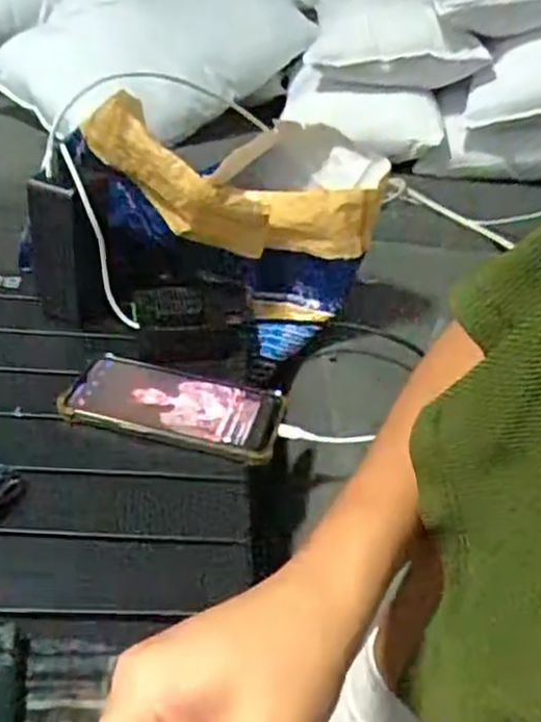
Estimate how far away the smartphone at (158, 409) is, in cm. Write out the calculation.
Edges: (60, 395), (274, 445)
True size across the view ≈ 17.0 cm
Size in pixels = √((274 - 60)² + (445 - 395)²) = 220 px
Focal length ≈ 740 px
Distance from the camera = focal length × true size / size in pixels = 740 × 17.0 / 220 = 57.2 cm
